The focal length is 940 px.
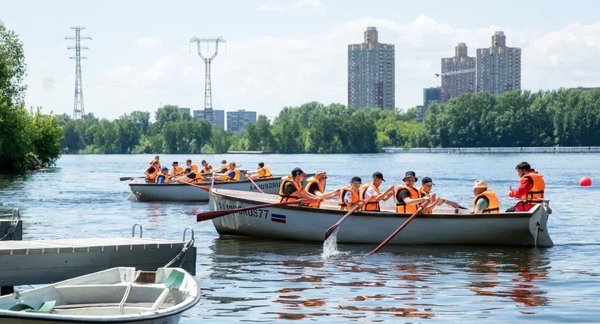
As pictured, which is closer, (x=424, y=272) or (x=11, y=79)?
(x=424, y=272)

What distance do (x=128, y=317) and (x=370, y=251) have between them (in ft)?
37.5

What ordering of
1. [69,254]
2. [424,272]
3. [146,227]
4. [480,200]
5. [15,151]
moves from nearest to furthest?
[69,254], [424,272], [480,200], [146,227], [15,151]

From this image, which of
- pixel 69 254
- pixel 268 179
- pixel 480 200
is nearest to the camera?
pixel 69 254

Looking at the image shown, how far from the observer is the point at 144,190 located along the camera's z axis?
117ft

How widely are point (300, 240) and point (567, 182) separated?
34283 mm

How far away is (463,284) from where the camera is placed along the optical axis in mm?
15002

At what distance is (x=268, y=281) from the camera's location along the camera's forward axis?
15.2 m

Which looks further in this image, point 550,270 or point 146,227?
point 146,227

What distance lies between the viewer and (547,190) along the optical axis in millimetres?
45259

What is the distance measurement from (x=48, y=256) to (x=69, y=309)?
7.90 feet

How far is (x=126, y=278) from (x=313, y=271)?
249 inches

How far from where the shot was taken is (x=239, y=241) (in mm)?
21356

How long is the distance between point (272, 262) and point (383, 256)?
2444mm

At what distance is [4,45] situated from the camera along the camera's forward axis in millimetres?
59548

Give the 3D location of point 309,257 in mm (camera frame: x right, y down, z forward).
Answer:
(180, 1895, 18526)

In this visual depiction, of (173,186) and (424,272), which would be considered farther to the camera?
(173,186)

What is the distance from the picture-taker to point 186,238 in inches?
849

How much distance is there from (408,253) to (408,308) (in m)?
6.45

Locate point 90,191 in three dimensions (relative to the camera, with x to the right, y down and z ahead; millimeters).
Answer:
(-9940, 1417, 44232)

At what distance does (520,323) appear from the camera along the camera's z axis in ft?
38.1

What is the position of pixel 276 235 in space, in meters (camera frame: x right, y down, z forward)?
(-0.54, 1.68, 21.34)

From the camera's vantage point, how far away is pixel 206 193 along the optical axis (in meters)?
35.2
